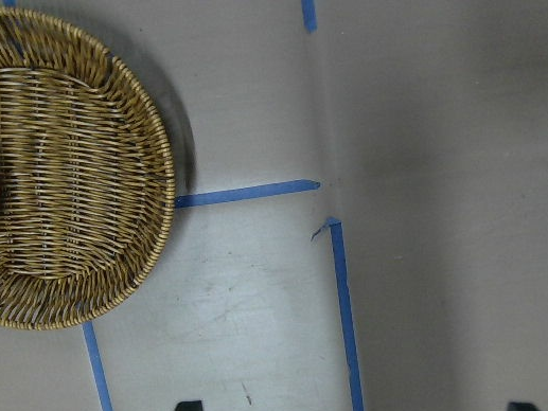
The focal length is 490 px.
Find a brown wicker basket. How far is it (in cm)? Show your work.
Location: (59, 119)
Edge pixels: (67, 23), (67, 325)
Apparent size = 325 - 23 = 302 px
Physical size ≈ 23.6 cm
Depth = focal length × physical size / apparent size = 490 × 23.6 / 302 = 38.3 cm
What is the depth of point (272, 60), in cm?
39.9
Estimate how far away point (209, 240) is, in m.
0.432
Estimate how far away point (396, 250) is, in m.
0.428
